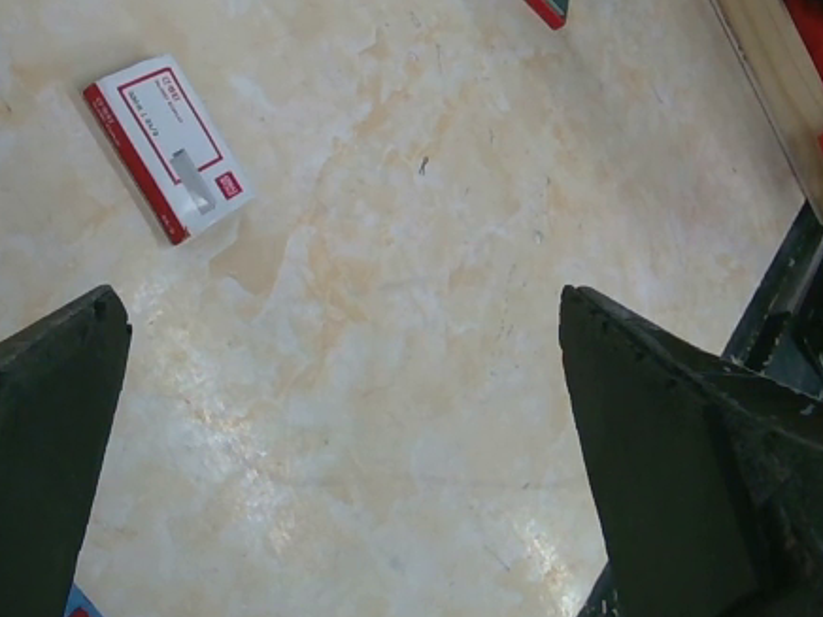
Q: Next: overall length of the small red-edged box at (151, 116). In mm, please. Just the number.
A: 67
Q: At what distance from the camera does the small red-edged box at (151, 116) appear in mm? Just the number.
A: 283
Q: Grasp planning: width of the small red-edged box at (151, 116) in mm? Just the number.
A: 38
